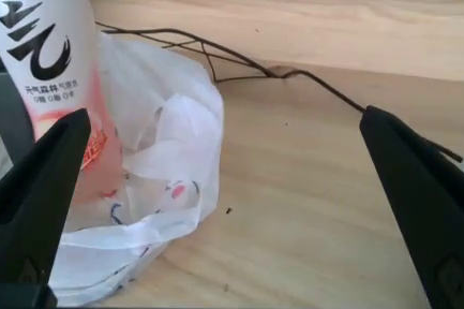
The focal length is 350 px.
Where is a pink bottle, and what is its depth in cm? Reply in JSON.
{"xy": [38, 8], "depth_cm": 20.7}
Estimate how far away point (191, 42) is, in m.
0.57
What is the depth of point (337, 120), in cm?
37.2
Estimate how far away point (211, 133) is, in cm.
24.9
